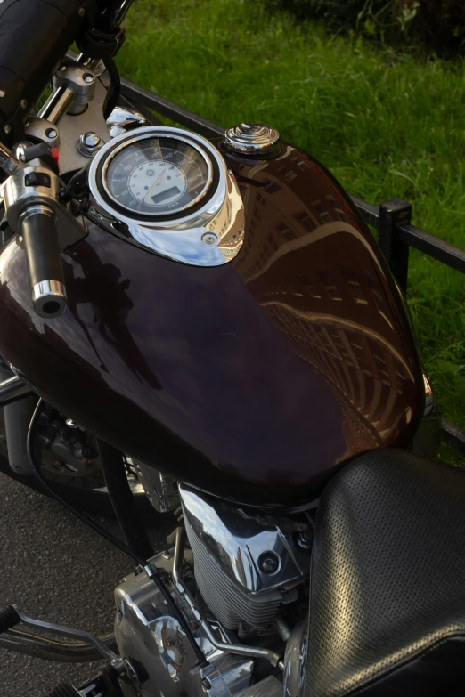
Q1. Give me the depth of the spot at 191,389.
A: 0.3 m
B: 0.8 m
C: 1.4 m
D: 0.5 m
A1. C

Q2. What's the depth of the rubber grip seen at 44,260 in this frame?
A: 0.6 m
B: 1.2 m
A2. B

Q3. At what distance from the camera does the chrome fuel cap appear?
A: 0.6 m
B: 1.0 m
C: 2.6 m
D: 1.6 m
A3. D

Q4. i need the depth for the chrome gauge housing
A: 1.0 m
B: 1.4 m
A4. B

